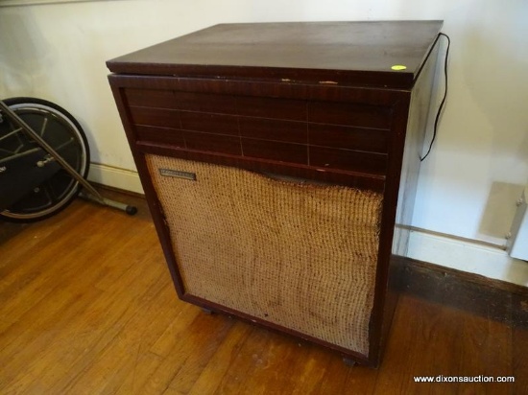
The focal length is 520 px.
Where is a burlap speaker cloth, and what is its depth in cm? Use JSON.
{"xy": [275, 247], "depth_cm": 107.1}
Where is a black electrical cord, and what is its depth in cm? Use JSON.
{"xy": [443, 99], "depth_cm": 120.5}
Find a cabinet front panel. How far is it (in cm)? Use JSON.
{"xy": [266, 128], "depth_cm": 91.5}
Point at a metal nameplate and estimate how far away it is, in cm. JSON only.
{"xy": [178, 174], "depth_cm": 106.4}
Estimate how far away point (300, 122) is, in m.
0.878
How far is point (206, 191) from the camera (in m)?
1.059
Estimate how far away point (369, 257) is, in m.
0.975
